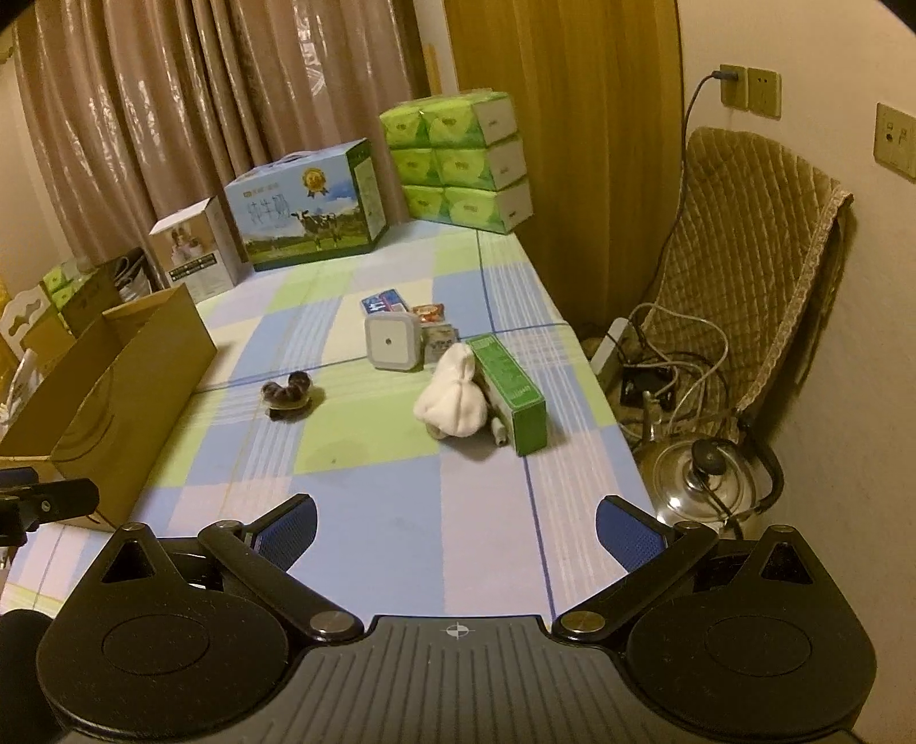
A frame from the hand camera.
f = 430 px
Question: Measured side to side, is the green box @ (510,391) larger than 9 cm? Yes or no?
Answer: No.

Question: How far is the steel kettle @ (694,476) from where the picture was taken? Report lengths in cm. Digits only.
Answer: 47.3

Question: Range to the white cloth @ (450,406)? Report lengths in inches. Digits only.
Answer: 14.1

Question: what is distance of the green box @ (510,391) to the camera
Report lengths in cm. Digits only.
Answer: 35.6

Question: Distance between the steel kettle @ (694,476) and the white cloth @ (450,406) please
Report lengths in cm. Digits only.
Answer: 33.8

